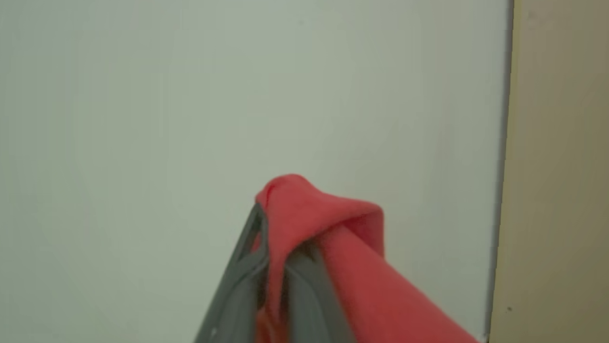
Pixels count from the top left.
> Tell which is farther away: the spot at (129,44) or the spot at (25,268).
the spot at (129,44)
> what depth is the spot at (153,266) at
~38.7cm
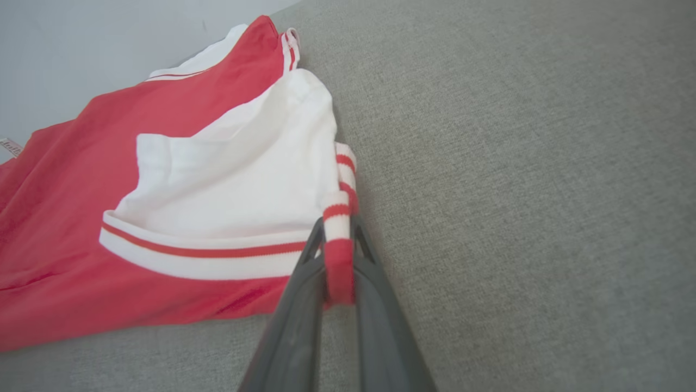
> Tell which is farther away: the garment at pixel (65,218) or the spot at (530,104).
the garment at pixel (65,218)
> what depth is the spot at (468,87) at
~13.9cm
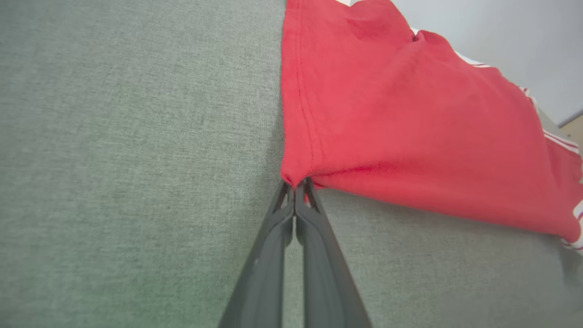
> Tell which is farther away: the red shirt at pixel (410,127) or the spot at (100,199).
the red shirt at pixel (410,127)
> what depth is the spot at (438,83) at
~25.6cm
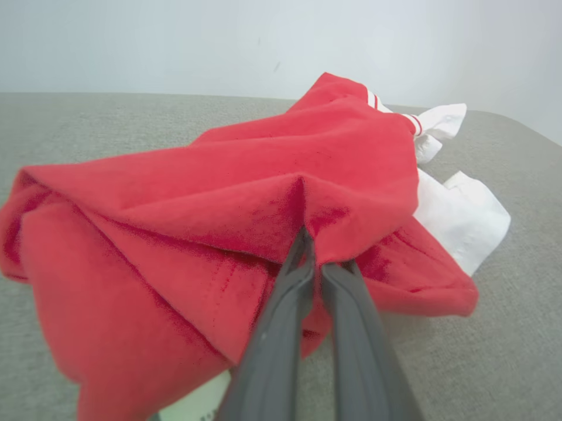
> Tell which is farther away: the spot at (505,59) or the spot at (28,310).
the spot at (505,59)
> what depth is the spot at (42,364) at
~11.0cm
